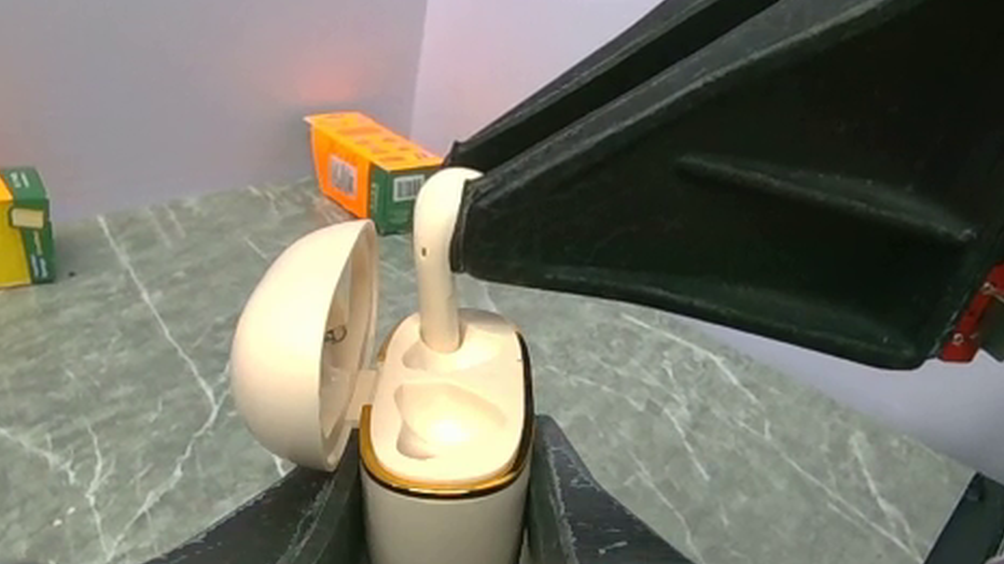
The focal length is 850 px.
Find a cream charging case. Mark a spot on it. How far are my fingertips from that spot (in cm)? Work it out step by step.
Where the fingertips would meet: pixel (459, 431), depth ≈ 14.9 cm
Cream charging case: pixel (444, 420), depth ≈ 11.7 cm
Forward = object depth − fingertip depth = 11.7 − 14.9 = -3.2 cm
Right of the fingertips ≈ -0.1 cm
Down from the fingertips ≈ -0.5 cm
Straight-line distance = √(forward² + right² + down²) = √((-3.2)² + (-0.1)² + (-0.5)²) = 3.2 cm
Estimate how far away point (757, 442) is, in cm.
63.3
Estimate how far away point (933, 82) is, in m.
0.124
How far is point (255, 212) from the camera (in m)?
0.828
